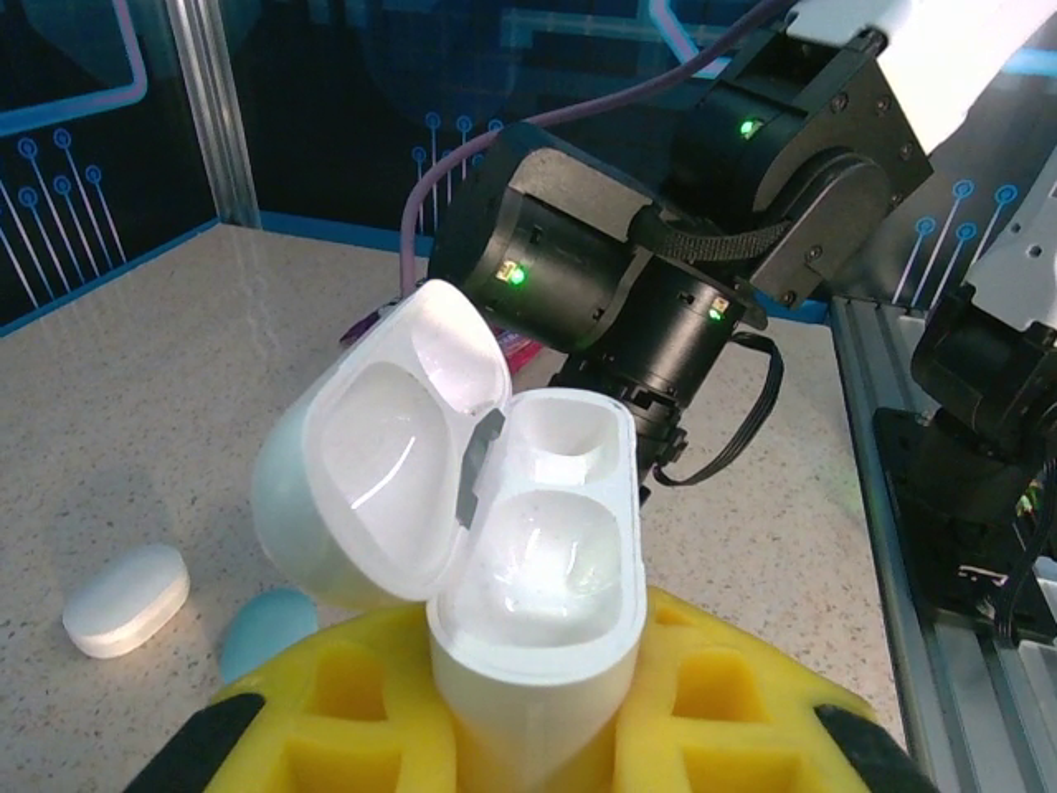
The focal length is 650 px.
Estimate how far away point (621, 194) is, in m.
0.218
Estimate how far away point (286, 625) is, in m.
0.309
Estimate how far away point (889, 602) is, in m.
0.368
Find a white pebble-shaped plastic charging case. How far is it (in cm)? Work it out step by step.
Position in the image: (123, 607)
Edge pixels: (103, 571), (156, 632)
Span in pixels = √((156 − 103)² + (632 − 571)²) = 81 px
Actual span ≈ 4.2 cm
Depth = focal length × actual span / span in pixels = 650 × 4.2 / 81 = 33.7 cm
